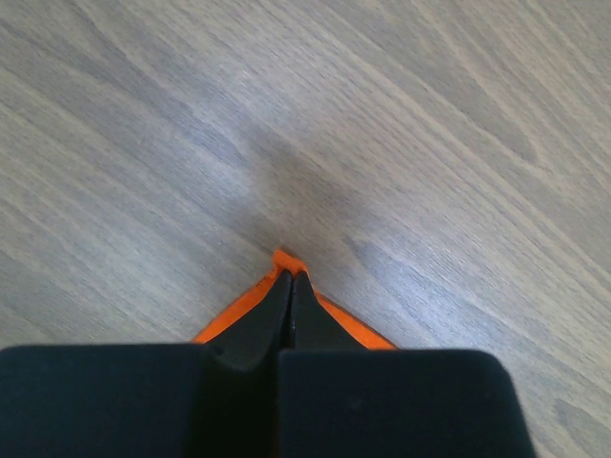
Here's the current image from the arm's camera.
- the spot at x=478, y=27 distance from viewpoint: 141mm
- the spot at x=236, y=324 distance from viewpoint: 93mm
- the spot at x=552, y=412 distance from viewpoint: 169mm
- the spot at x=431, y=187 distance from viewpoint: 151mm
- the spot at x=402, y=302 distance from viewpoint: 158mm
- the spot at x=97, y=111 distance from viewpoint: 141mm
